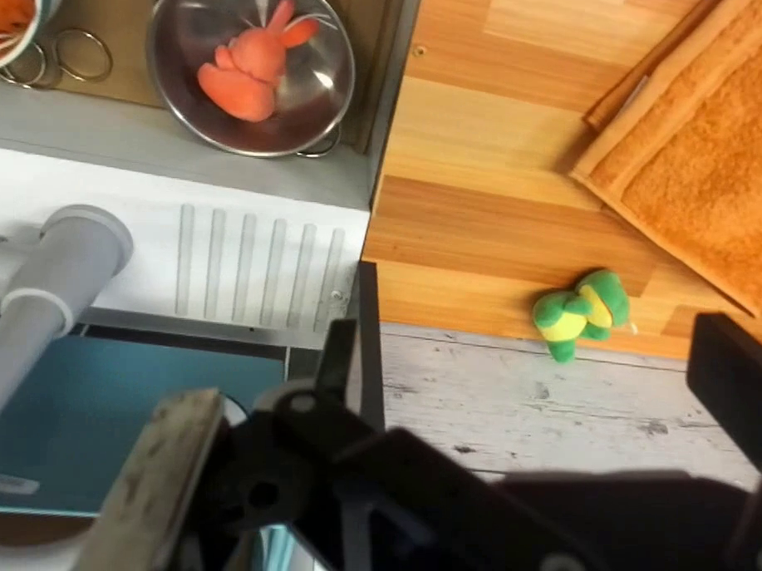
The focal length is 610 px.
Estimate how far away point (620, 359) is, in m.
0.452
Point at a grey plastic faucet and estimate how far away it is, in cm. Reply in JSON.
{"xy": [65, 263], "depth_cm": 32.0}
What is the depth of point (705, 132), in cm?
34.8
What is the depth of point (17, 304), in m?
0.294
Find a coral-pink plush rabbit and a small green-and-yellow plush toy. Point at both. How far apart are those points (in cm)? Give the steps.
Coral-pink plush rabbit: at (250, 64), depth ≈ 38.2 cm
Small green-and-yellow plush toy: at (579, 312), depth ≈ 40.0 cm
Offset across the image ≈ 26.2 cm
Depth offset = 40.0 - 38.2 = 1.8 cm
Total distance = √(offset across the image² + depth offset²) = √(26.2² + 1.8²) = 26.3 cm
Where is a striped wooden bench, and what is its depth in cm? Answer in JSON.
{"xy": [492, 122], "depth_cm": 35.2}
